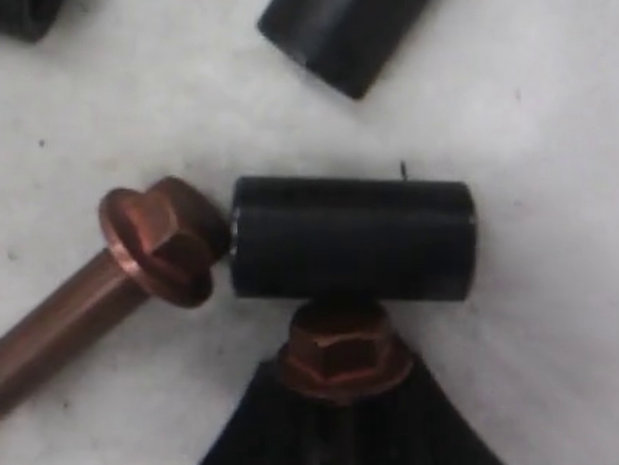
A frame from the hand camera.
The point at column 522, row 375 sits eleven centimetres from the camera.
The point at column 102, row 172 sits ten centimetres from the camera.
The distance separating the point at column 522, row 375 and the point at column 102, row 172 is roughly seven centimetres.
